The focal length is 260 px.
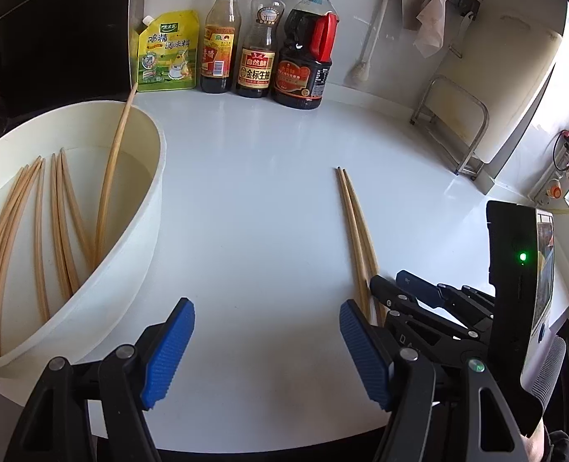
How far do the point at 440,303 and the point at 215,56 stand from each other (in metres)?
0.487

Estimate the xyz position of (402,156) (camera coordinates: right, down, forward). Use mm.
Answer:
(218, -137, 417)

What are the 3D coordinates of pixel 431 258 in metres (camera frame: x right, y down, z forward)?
(0.176, 0.031, 0.265)

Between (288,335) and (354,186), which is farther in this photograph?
(354,186)

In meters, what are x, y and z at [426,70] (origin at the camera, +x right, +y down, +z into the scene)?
(0.361, -0.399, 0.466)

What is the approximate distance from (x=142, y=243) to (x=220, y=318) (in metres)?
0.080

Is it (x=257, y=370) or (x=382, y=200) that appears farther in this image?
(x=382, y=200)

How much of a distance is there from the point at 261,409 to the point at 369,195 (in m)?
0.267

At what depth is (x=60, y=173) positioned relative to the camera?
188mm

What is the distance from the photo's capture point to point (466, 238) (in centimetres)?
31.2

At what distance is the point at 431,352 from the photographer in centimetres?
10.2

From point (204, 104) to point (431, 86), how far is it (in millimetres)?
535

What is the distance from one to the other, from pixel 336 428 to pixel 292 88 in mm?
484

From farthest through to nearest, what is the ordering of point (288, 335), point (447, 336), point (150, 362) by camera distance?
point (288, 335)
point (447, 336)
point (150, 362)

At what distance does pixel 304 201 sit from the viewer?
273 mm

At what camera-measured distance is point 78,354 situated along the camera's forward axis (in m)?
0.100

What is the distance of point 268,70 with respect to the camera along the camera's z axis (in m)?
0.401

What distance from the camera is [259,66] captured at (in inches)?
15.21

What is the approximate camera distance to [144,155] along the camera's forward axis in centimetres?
21.4

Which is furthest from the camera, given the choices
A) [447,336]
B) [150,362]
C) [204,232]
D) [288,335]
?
[204,232]

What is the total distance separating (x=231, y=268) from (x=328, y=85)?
486 mm

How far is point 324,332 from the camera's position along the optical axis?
0.184 metres

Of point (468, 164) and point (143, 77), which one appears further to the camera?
point (468, 164)
